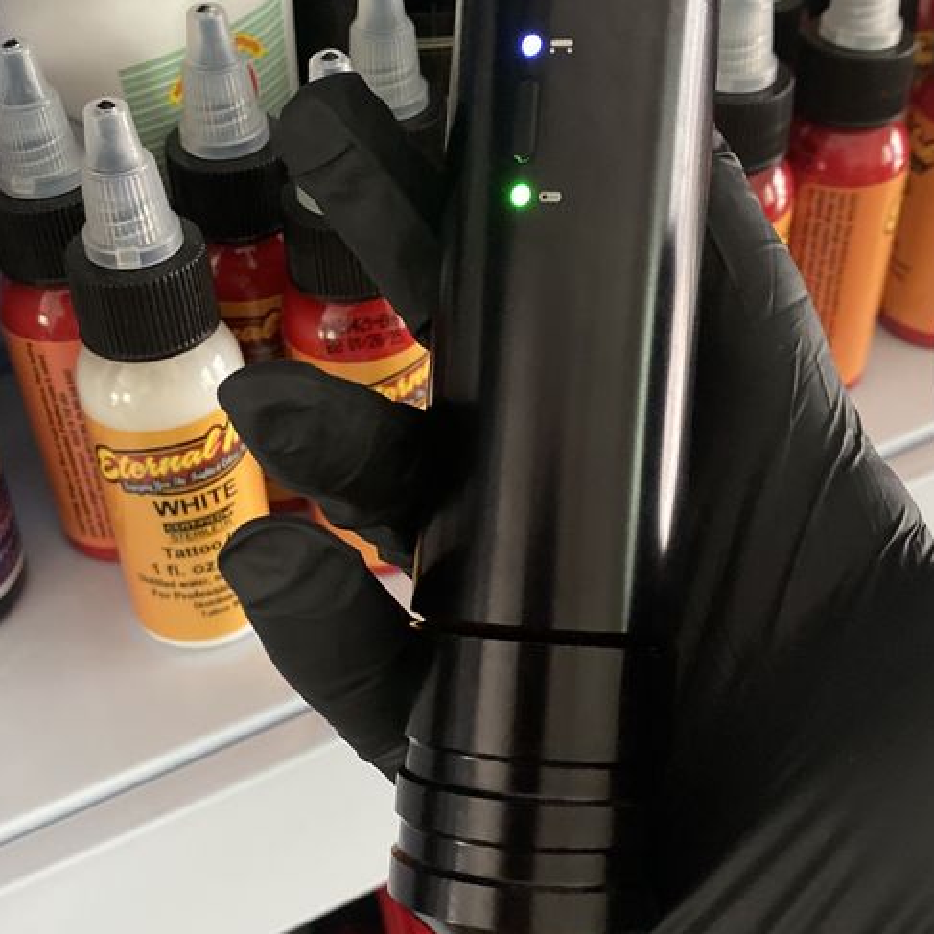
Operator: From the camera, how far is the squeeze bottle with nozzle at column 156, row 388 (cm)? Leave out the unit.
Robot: 45.1
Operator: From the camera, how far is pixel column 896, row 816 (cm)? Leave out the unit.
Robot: 41.6
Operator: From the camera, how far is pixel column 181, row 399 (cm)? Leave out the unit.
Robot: 45.3
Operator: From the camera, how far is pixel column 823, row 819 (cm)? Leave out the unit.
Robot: 42.5
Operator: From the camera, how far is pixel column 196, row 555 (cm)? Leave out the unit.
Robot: 47.5
